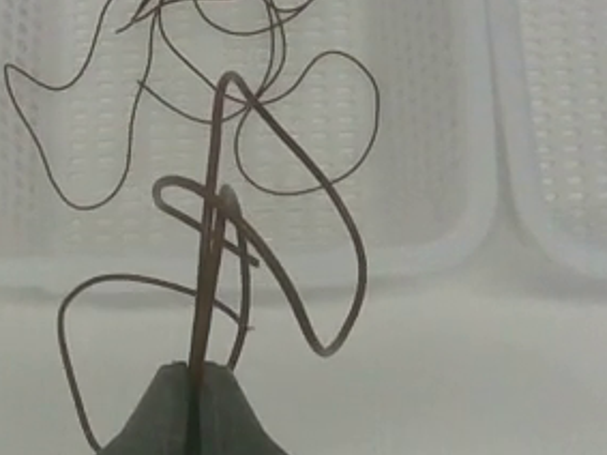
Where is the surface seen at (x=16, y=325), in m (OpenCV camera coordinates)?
(-0.167, 0.055, 0.469)

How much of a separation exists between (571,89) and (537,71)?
22 mm

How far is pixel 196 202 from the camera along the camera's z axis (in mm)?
482

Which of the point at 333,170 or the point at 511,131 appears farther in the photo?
the point at 333,170

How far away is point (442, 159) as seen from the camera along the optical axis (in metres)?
0.41

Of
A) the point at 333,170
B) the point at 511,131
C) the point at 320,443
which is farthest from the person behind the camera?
the point at 333,170

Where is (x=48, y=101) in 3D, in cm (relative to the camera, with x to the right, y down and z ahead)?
(-15.1, -7.5, 48.7)

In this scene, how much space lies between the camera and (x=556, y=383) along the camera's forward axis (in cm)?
46.7

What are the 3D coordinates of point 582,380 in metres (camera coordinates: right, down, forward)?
(0.149, 0.083, 0.468)

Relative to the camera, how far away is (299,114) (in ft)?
1.65

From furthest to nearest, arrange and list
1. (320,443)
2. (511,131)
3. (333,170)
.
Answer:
1. (333,170)
2. (320,443)
3. (511,131)

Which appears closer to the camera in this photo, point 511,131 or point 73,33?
point 511,131

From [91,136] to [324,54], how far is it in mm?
146

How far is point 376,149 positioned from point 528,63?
106mm

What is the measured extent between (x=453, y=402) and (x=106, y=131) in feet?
0.82

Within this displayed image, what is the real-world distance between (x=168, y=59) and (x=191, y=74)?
0.02m

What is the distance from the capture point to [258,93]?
0.50 metres

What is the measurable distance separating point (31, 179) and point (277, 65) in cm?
16.1

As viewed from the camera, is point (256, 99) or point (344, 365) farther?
point (256, 99)

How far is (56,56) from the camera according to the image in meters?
0.50

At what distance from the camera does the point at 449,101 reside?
410 millimetres

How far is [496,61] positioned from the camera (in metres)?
0.40

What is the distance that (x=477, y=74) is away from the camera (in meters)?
0.40
